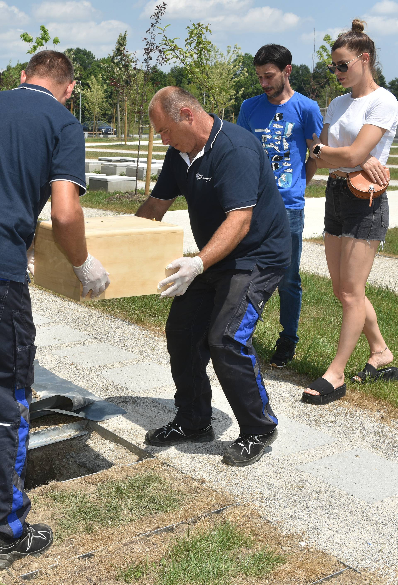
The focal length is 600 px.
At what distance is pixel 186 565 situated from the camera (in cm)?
228

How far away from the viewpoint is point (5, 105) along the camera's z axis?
2.35 metres

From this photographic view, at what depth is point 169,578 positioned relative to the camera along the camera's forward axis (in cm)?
222

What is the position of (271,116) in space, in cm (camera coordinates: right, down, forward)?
(55, -132, 452)

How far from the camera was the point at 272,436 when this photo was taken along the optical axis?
3404 millimetres

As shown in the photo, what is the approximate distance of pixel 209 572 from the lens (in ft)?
7.39

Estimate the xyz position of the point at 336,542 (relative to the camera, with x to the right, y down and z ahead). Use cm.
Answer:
(58, 106, 255)

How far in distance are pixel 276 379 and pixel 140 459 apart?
1.56m

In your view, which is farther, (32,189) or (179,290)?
(179,290)

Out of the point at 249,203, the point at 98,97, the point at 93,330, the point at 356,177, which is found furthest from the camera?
the point at 98,97

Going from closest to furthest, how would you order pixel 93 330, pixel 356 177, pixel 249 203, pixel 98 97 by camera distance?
pixel 249 203 < pixel 356 177 < pixel 93 330 < pixel 98 97

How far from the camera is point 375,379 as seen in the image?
14.4 feet

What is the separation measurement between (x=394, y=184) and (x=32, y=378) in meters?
18.6

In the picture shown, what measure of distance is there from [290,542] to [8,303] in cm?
152

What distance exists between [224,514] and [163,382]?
1.76 meters

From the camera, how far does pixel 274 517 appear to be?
8.93 ft

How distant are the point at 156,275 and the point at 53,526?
48.9 inches

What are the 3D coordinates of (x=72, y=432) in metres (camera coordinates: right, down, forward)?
(-0.76, 0.84, 3.60)

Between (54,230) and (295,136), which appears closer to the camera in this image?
(54,230)

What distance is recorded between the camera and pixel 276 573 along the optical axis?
2.29 meters

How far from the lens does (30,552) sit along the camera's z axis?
2.41 m

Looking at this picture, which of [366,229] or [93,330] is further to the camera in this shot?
[93,330]

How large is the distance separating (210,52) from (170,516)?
544 inches
